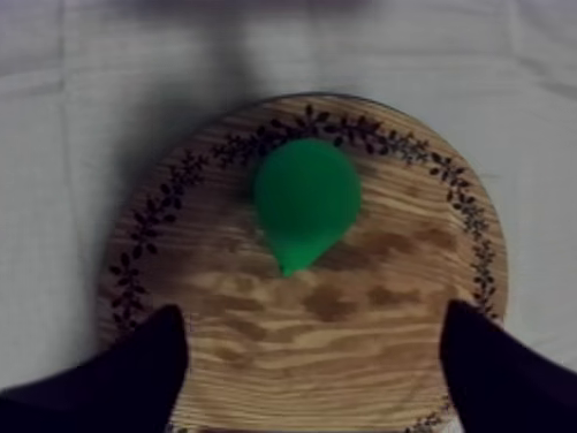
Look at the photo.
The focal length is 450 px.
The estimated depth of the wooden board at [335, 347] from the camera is 0.315m.
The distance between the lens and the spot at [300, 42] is 0.275m.
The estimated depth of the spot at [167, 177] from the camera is 0.270m.
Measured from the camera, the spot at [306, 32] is 0.275m away.
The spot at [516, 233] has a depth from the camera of 0.329m.
